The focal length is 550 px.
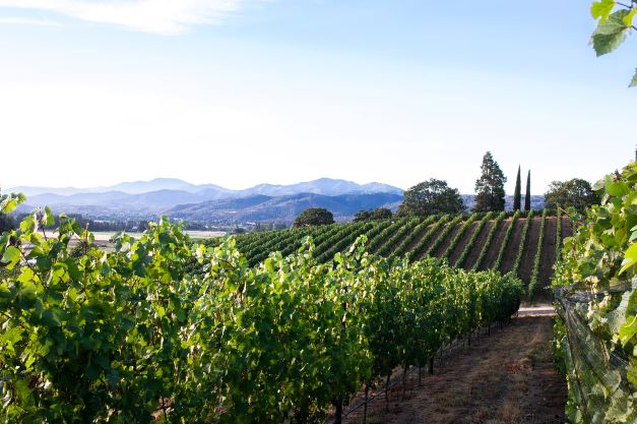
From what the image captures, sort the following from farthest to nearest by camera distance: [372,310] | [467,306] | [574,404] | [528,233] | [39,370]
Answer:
[528,233]
[467,306]
[372,310]
[574,404]
[39,370]

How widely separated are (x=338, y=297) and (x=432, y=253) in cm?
3697

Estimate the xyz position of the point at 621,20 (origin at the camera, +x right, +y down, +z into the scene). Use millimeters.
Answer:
(960, -606, 1753)

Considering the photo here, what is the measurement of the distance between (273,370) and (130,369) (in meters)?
2.23

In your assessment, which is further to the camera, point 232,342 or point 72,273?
point 232,342

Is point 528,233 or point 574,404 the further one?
point 528,233

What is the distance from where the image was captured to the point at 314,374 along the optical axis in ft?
22.9

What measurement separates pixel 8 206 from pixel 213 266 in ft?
7.64

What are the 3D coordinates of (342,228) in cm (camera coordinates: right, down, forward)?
(231, 154, 5244)

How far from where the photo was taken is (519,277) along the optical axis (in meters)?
39.2

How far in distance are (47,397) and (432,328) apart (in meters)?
10.2

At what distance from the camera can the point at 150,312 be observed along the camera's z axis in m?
4.76

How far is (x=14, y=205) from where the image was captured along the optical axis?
11.8ft

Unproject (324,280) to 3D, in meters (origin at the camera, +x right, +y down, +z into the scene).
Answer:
(0.09, 0.97, 7.86)

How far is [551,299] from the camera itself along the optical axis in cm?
3728

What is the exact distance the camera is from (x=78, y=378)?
366 cm

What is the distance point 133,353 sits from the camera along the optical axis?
4.47 meters

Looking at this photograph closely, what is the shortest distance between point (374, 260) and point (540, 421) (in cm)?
423

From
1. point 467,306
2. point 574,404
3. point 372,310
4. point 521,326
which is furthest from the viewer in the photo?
point 521,326

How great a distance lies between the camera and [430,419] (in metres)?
10.2

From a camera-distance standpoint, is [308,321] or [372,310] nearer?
[308,321]

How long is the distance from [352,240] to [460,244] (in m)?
9.26

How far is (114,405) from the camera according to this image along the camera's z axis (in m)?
3.87
